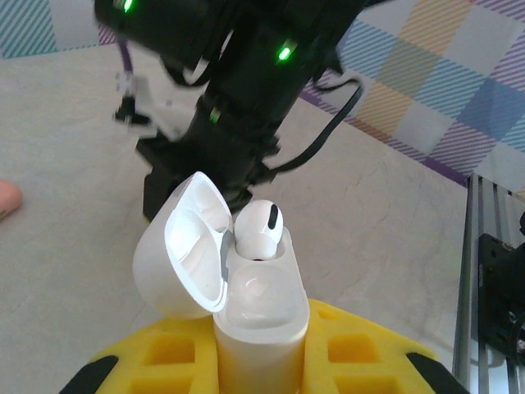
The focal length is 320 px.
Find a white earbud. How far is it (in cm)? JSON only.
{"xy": [257, 229], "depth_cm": 9.3}
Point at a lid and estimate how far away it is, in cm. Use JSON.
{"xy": [170, 254], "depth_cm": 5.8}
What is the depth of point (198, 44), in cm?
17.6
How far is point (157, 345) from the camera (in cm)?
6.7
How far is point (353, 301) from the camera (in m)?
0.336
